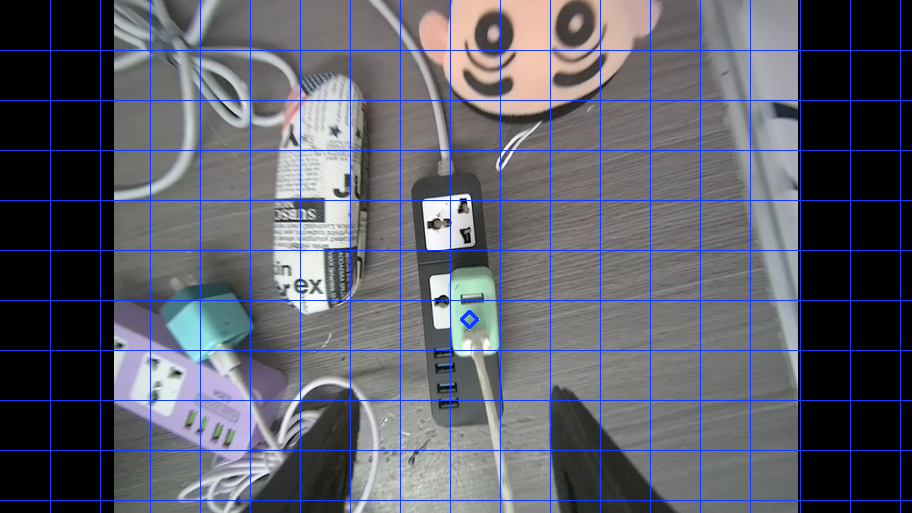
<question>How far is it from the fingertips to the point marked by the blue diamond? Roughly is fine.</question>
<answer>4 inches</answer>
